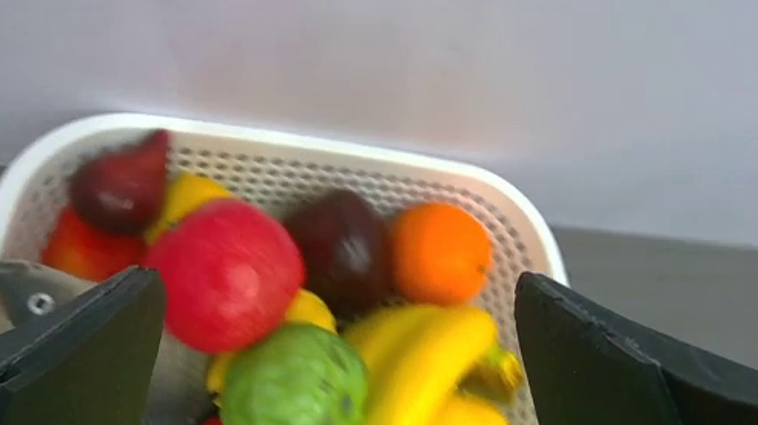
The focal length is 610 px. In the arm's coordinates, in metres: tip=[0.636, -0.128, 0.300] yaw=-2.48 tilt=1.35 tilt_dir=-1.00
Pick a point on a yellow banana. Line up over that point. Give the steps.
Yellow banana: pixel (419, 374)
Going straight down, the gripper lands at: (196, 409)
Error right in the image ~ 0.109 m
Error up in the image ~ 0.016 m
Image right, in the arm's axes = (cos(yaw), sin(yaw)) = (cos(-2.48), sin(-2.48)) = (-0.789, -0.614)
Image up, in the arm's axes = (-sin(yaw), cos(yaw)) = (0.614, -0.789)
Move = error right * image right + error up * image up = 0.109 * (-0.789, -0.614) + 0.016 * (0.614, -0.789) = (-0.076, -0.080) m
New position = tip + move = (0.636, -0.128) + (-0.076, -0.080) = (0.560, -0.208) m
Distance to move = sqrt((-0.076)**2 + (-0.080)**2) = 0.110 m
Lined up already (within 0.02 m)? 0.110 >= 0.02, so no
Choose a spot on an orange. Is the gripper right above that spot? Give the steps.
Orange: pixel (439, 247)
Going straight down, the gripper lands at: (196, 409)
Error right in the image ~ 0.146 m
Error up in the image ~ 0.108 m
Image right, in the arm's axes = (cos(yaw), sin(yaw)) = (cos(-2.48), sin(-2.48)) = (-0.789, -0.614)
Image up, in the arm's axes = (-sin(yaw), cos(yaw)) = (0.614, -0.789)
Move = error right * image right + error up * image up = 0.146 * (-0.789, -0.614) + 0.108 * (0.614, -0.789) = (-0.049, -0.175) m
New position = tip + move = (0.636, -0.128) + (-0.049, -0.175) = (0.587, -0.303) m
Distance to move = sqrt((-0.049)**2 + (-0.175)**2) = 0.182 m
Lined up (within 0.02 m)? 0.182 >= 0.02, so no
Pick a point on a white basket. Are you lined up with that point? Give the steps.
White basket: pixel (276, 170)
Going straight down, the gripper lands at: (196, 409)
Error right in the image ~ 0.034 m
Error up in the image ~ 0.151 m
Image right, in the arm's axes = (cos(yaw), sin(yaw)) = (cos(-2.48), sin(-2.48)) = (-0.789, -0.614)
Image up, in the arm's axes = (-sin(yaw), cos(yaw)) = (0.614, -0.789)
Move = error right * image right + error up * image up = 0.034 * (-0.789, -0.614) + 0.151 * (0.614, -0.789) = (0.066, -0.140) m
New position = tip + move = (0.636, -0.128) + (0.066, -0.140) = (0.702, -0.268) m
Distance to move = sqrt(0.066**2 + (-0.140)**2) = 0.155 m
Lined up (within 0.02 m)? 0.155 >= 0.02, so no
